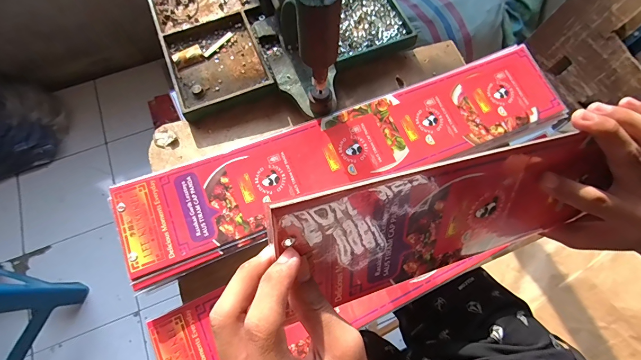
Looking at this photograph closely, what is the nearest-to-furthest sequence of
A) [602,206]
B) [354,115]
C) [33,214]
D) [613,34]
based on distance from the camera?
1. [602,206]
2. [354,115]
3. [613,34]
4. [33,214]

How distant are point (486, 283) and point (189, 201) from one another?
1.391 ft

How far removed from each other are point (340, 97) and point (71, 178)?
4.104 ft

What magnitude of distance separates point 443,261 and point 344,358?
0.132 m

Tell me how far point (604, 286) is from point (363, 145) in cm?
106.6

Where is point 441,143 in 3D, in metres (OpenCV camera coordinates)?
(0.156, -0.047, 0.422)

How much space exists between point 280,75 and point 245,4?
16.9 cm

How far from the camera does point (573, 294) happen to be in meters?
1.006

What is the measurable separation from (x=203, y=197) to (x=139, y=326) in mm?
905

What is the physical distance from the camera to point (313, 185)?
0.398m

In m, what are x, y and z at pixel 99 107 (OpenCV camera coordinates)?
(-0.919, -0.303, 1.363)

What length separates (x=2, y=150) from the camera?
3.877 feet

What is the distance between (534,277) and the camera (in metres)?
1.027

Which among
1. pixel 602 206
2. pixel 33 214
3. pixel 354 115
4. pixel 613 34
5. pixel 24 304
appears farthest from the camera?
pixel 33 214

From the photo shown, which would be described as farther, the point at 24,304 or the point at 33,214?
the point at 33,214

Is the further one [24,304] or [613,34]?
[613,34]

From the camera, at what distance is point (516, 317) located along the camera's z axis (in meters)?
0.440

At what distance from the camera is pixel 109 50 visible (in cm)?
131.0

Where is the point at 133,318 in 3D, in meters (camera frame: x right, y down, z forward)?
(-0.590, 0.440, 1.034)

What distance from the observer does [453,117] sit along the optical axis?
43.5 cm

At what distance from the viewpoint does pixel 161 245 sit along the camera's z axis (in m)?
0.359

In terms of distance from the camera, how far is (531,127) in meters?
0.446

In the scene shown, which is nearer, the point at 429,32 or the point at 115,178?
the point at 429,32
